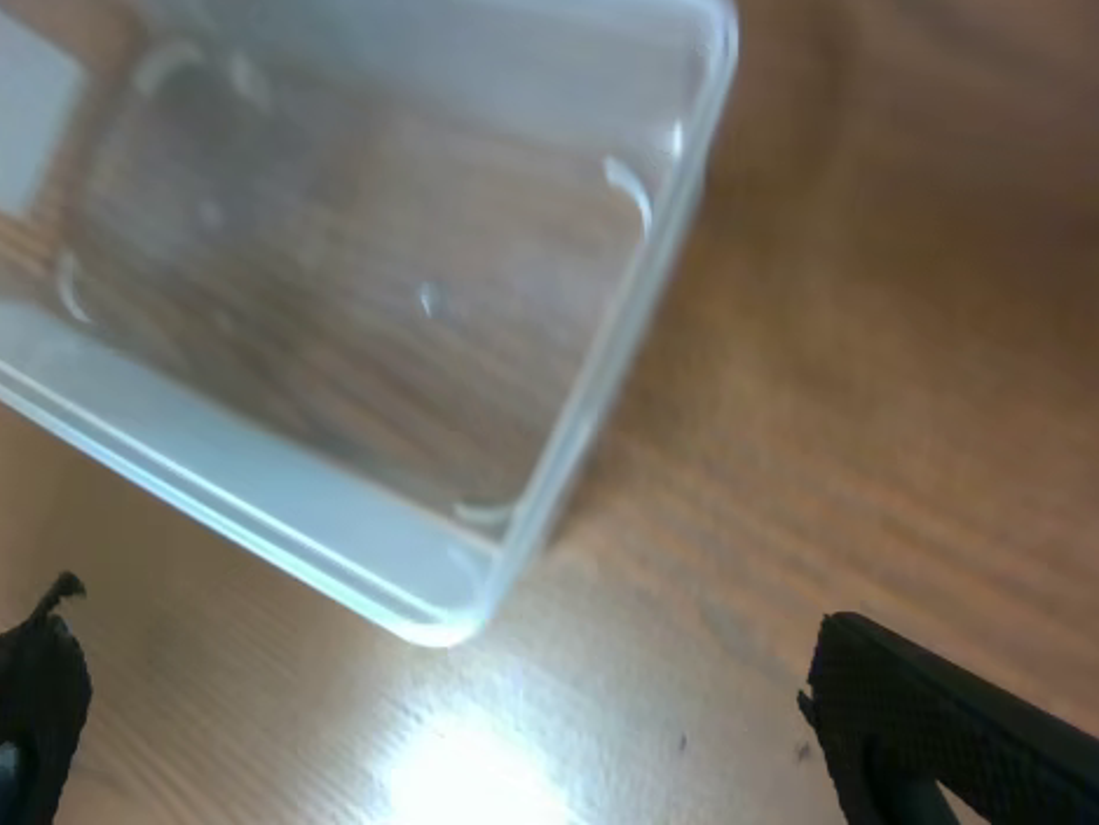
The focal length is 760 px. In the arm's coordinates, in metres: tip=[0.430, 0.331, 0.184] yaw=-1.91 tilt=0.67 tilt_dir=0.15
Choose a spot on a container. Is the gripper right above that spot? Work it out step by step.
Container: at (268, 216)
Where the gripper would land: (631, 575)
Error right in the image ≈ -0.157 m
Error up in the image ≈ 0.157 m
Image right, in the arm's axes = (cos(yaw), sin(yaw)) = (cos(-1.91), sin(-1.91)) = (-0.333, -0.943)
Image up, in the arm's axes = (-sin(yaw), cos(yaw)) = (0.943, -0.333)
Move = error right × image right + error up × image up = -0.157 × (-0.333, -0.943) + 0.157 × (0.943, -0.333) = (0.200, 0.096) m
New position = tip + move = (0.430, 0.331) + (0.200, 0.096) = (0.630, 0.427) m
Length of the move = √(0.200² + 0.096²) = 0.222 m
Lined up (within 0.02 m)? 0.222 ≥ 0.02, so no
